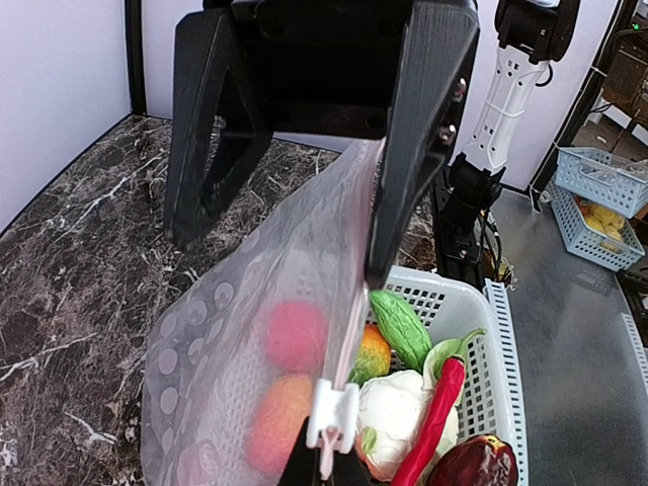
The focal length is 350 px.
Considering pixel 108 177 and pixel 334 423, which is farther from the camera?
pixel 108 177

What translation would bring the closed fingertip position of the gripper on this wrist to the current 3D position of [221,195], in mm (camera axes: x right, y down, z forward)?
(-35, -71, 22)

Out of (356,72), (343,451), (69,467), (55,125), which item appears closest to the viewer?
(343,451)

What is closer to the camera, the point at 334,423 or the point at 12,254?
the point at 334,423

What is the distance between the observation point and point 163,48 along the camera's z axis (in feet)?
2.196

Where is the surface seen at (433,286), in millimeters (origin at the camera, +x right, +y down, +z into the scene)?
(127, 44, 355)

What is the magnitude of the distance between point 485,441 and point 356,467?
0.208 m

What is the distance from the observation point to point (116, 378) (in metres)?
0.325

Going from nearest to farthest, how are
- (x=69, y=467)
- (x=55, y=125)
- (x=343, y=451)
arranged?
(x=343, y=451)
(x=69, y=467)
(x=55, y=125)

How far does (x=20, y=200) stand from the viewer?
1.544ft

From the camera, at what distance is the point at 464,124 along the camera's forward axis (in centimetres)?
69.7

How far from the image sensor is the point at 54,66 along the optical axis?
17.89 inches

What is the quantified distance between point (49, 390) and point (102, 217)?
287 mm

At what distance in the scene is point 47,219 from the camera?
45.7 cm

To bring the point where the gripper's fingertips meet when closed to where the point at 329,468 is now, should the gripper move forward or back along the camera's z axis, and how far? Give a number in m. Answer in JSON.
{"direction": "back", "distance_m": 0.028}

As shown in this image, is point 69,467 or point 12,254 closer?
point 69,467

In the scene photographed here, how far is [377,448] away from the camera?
0.251 m

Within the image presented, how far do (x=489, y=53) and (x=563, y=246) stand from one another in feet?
1.456

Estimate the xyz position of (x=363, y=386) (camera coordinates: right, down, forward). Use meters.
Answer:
(0.043, 0.126, 0.289)

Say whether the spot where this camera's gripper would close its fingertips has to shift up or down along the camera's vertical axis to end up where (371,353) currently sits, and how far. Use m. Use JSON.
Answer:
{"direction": "down", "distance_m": 0.057}

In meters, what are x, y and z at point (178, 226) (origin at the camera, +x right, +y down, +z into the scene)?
(-0.038, -0.005, 0.092)

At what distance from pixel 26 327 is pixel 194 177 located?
431 millimetres

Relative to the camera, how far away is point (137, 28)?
0.622 metres

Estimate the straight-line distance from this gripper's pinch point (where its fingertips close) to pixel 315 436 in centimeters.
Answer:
2.0

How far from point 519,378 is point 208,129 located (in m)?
0.488

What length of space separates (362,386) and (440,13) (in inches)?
11.20

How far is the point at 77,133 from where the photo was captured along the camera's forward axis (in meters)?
0.585
